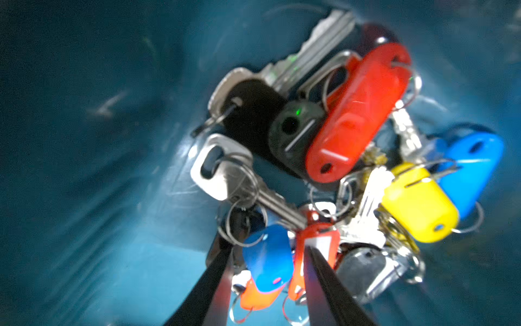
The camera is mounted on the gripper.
Input: Suppose the small red-tagged key located at (324, 241) leans over sideways onto the yellow key located at (418, 205). Which side of the small red-tagged key located at (324, 241) should be propped, right or left, camera's view?
Output: right
Input: In a mirror-image copy of this picture, where would the small red-tagged key located at (324, 241) be relative to the yellow key located at (418, 205): left or right?
Output: right
